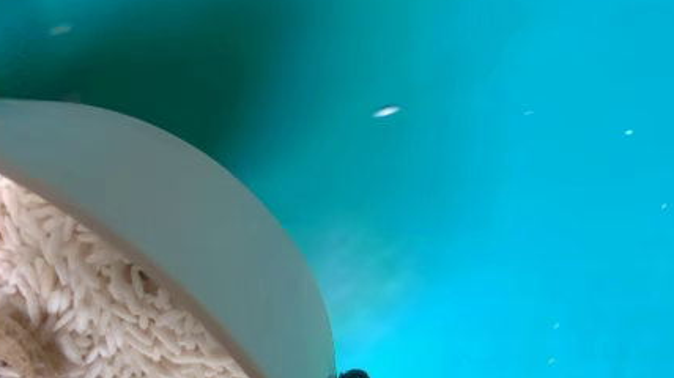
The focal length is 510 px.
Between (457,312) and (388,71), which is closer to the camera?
(388,71)

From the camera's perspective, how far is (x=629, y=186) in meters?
0.179

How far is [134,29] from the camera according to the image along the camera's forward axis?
0.509 feet

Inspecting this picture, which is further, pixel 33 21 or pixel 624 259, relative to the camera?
pixel 624 259

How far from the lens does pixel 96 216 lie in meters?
0.061

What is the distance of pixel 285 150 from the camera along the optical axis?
17.1 centimetres

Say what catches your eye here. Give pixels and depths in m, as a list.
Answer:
- white bowl [144, 226]: 0.066 m
- teal tray [585, 163]: 0.175 m

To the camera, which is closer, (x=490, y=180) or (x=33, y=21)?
(x=33, y=21)

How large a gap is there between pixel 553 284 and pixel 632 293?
0.032 metres

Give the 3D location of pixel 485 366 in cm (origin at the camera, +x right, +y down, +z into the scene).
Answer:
(6.1, 7.3, 20.6)

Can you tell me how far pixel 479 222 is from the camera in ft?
0.598

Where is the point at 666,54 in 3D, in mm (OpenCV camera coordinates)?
(104, -43, 163)

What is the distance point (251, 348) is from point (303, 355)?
0.052ft

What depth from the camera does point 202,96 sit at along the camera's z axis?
0.163 meters

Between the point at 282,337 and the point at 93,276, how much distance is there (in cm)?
5.9

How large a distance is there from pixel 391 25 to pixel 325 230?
7.2 centimetres

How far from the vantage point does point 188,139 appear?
0.551ft

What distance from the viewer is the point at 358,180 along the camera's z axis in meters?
0.175
